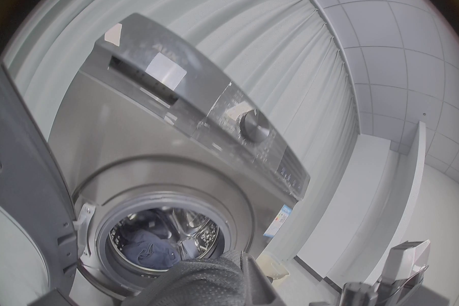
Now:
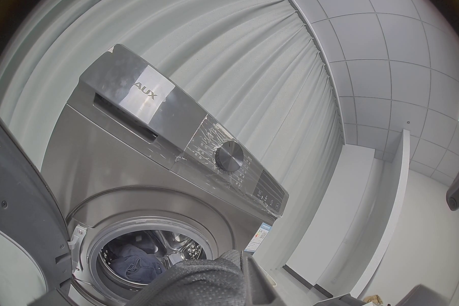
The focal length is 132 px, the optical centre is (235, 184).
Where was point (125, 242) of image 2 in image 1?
[137, 227]
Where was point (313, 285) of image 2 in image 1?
[323, 278]
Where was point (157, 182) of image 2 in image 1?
[176, 150]
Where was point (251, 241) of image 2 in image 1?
[271, 225]
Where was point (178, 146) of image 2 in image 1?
[201, 110]
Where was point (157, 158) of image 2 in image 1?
[177, 123]
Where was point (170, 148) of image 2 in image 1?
[192, 113]
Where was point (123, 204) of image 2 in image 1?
[137, 177]
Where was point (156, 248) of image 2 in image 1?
[169, 233]
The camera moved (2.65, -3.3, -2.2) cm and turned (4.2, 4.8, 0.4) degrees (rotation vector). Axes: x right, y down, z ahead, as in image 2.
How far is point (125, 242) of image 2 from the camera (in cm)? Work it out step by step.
Same point in image 1: (137, 227)
Lens distortion: too large to triangulate
Depth by eye ≈ 46.1 cm
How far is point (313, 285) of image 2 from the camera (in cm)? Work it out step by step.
Same point in image 1: (323, 278)
Lens distortion: too large to triangulate
Depth by eye ≈ 170.0 cm
